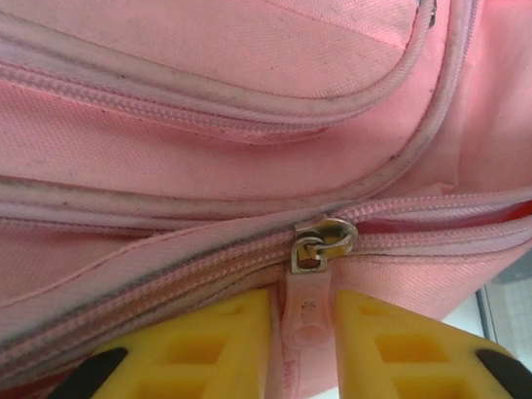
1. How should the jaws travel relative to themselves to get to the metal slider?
right: 0.5 cm; up: 2.1 cm; back: 0.2 cm
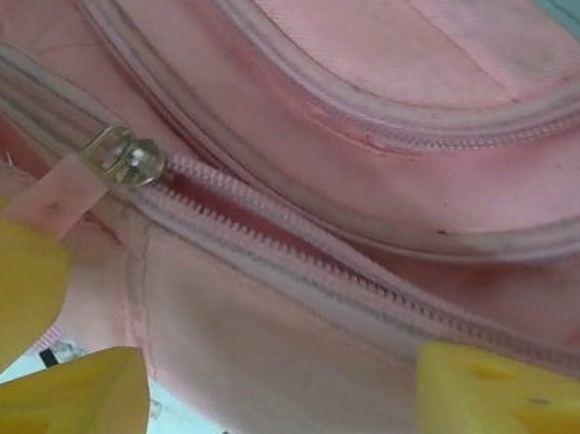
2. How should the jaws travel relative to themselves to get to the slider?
left: 3.0 cm; up: 2.1 cm; forward: 3.5 cm
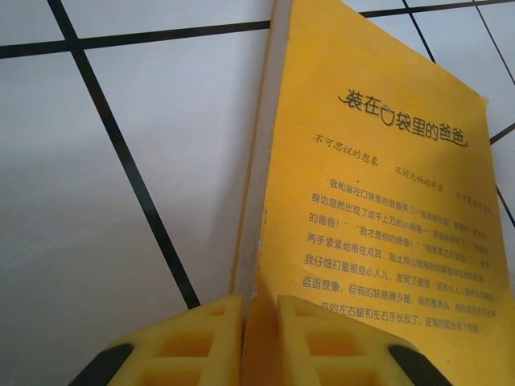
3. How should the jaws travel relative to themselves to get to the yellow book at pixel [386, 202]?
right: 5.0 cm; up: 1.4 cm; forward: 4.2 cm
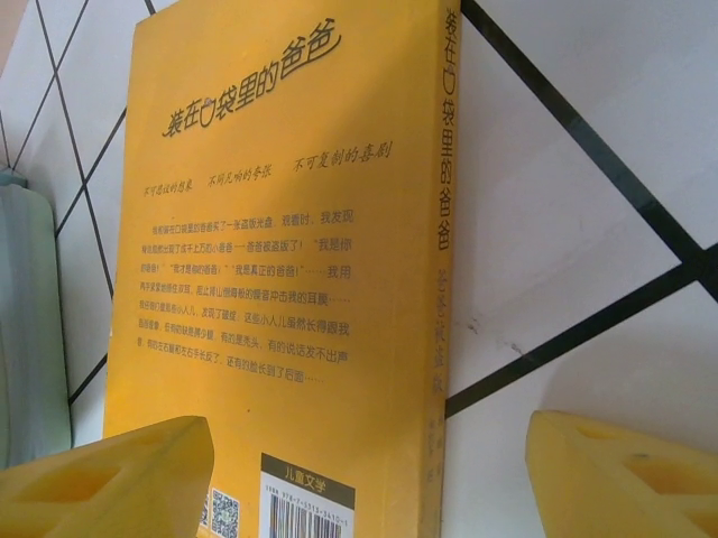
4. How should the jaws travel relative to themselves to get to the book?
left: 1.7 cm; up: 1.7 cm; forward: 3.9 cm
